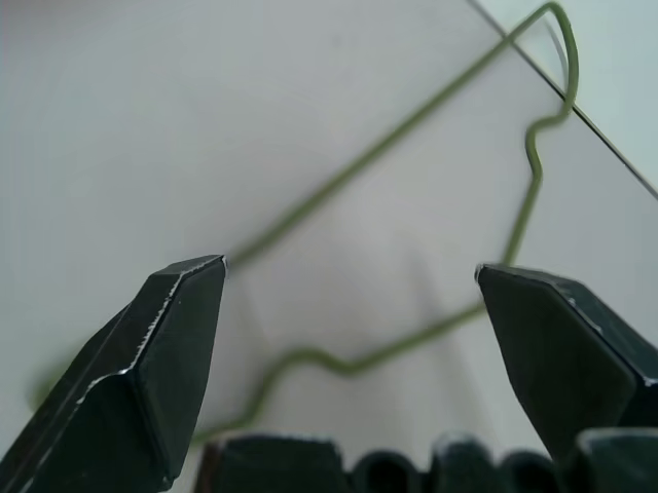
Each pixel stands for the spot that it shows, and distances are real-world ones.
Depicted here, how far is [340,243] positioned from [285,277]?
25mm

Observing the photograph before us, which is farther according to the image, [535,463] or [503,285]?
[503,285]

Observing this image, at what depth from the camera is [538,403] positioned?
0.250 ft

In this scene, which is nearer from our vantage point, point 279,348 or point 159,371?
point 159,371

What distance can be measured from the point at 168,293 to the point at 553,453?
74 millimetres

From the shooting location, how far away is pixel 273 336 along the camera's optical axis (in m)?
0.133

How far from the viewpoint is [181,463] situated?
0.226 feet

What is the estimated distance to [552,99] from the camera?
0.203 metres

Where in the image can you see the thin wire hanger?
(397, 131)

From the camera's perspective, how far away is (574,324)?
67 millimetres

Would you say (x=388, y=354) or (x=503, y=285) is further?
(x=388, y=354)

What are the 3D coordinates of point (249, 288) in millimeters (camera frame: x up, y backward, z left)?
(-14, -135, 25)

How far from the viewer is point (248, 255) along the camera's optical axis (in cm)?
13.8

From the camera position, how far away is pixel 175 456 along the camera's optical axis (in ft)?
0.220

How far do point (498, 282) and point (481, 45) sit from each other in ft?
0.499

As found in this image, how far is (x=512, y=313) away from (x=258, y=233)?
85 mm

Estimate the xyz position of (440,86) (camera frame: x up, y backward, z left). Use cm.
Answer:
(7.2, -18.5, -5.4)

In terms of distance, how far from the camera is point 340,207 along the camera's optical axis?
0.154 meters
